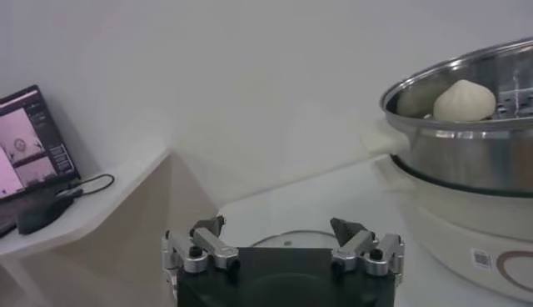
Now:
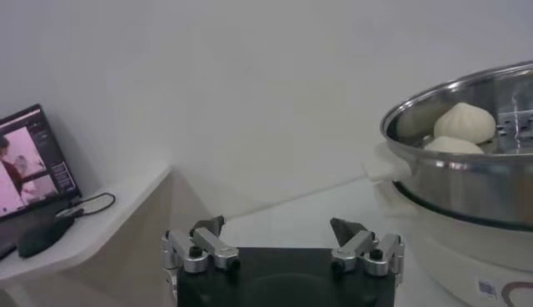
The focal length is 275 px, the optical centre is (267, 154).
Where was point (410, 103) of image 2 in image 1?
[411, 81]
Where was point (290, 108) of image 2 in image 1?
[289, 91]
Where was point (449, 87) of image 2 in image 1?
[451, 65]
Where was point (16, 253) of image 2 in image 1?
[16, 230]
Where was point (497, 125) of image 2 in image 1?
[497, 103]
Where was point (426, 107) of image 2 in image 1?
[427, 85]
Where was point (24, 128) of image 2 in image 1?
[22, 110]
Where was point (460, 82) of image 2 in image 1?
[462, 59]
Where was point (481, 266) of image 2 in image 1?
[478, 238]
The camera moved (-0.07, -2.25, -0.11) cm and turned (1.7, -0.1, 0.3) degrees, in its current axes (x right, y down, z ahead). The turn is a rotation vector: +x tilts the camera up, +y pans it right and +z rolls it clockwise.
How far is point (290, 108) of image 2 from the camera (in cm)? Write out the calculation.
In image 1: (289, 91)
Lens distortion: small
Corrected for the turn = (289, 91) rotated by (-1.7, 0.1, -0.3) degrees = (289, 99)
Shift in y = 99 − 108 = -9 px, too small to triangulate
Depth by eye ≈ 66.1 cm
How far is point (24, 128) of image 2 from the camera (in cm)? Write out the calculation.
In image 1: (22, 110)
Lens distortion: small
Corrected for the turn = (22, 110) rotated by (-1.7, 0.1, -0.3) degrees = (24, 120)
Shift in y = 120 − 128 = -8 px, too small to triangulate
Depth by eye ≈ 66.8 cm
